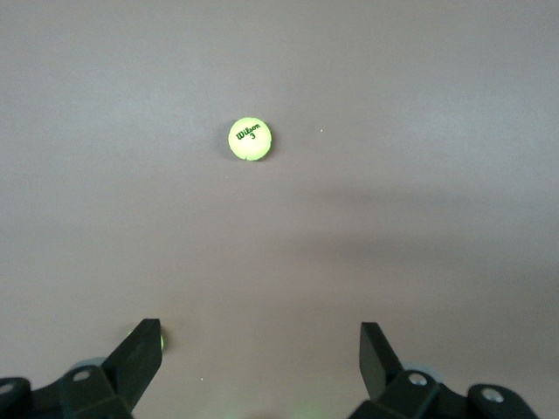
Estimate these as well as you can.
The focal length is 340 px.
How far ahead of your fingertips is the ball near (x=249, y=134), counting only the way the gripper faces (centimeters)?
Around 37.3 centimeters to go.
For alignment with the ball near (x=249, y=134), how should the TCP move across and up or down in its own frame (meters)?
The gripper should go 0.041 meters to the left and 0.151 meters up.
